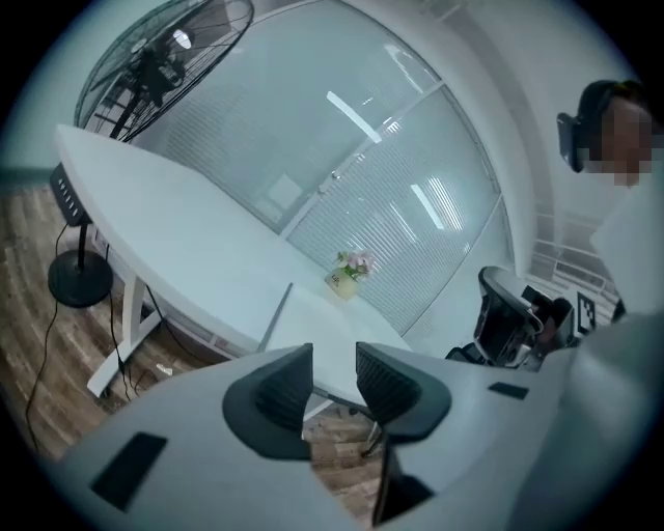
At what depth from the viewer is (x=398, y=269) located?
2.985 ft

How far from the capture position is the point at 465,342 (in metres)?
1.47

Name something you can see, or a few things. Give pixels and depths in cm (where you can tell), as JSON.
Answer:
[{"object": "wood floor", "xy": [337, 451]}, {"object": "table", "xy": [175, 239]}, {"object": "blinds", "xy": [416, 208], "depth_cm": 82.1}, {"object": "small flower pot", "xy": [348, 274], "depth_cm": 55.3}, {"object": "fan", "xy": [156, 62]}]

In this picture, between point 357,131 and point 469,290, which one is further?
point 469,290

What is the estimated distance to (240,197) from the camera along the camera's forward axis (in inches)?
23.75

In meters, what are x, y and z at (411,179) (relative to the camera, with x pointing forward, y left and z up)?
(0.761, -0.443, 0.493)

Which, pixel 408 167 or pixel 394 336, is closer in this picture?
pixel 394 336

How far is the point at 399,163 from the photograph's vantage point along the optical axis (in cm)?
71.9

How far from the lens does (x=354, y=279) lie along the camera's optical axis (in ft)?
1.82

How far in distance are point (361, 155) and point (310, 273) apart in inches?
24.63

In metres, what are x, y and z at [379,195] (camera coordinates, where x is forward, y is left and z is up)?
(0.752, -0.241, 0.372)

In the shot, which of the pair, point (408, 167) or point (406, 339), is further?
point (406, 339)

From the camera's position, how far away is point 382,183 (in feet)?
2.41

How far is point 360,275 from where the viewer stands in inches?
21.19

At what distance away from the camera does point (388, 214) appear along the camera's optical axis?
794mm

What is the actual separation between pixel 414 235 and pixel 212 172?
1113 millimetres

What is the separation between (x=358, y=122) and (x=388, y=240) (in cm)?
63.6

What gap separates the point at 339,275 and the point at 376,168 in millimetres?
586
